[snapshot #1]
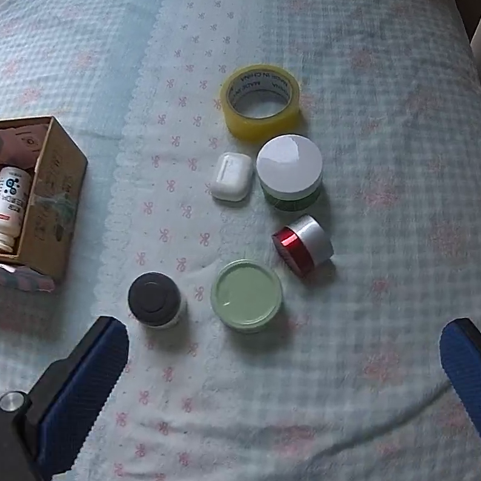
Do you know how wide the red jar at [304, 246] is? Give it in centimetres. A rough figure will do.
about 5 centimetres
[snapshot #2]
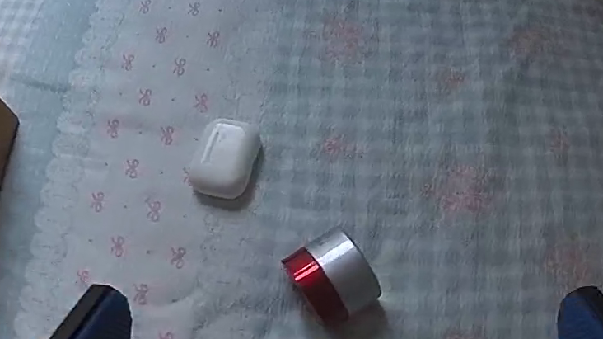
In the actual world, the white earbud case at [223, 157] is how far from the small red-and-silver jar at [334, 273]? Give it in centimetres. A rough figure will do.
about 12 centimetres
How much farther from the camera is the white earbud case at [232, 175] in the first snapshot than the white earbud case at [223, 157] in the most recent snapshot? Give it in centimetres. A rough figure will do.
6 centimetres
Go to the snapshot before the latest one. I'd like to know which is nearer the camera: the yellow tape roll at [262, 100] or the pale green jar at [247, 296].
the pale green jar
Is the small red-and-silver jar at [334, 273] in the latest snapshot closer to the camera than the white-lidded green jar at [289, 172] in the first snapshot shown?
yes
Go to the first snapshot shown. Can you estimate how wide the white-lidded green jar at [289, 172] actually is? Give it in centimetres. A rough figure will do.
about 7 centimetres
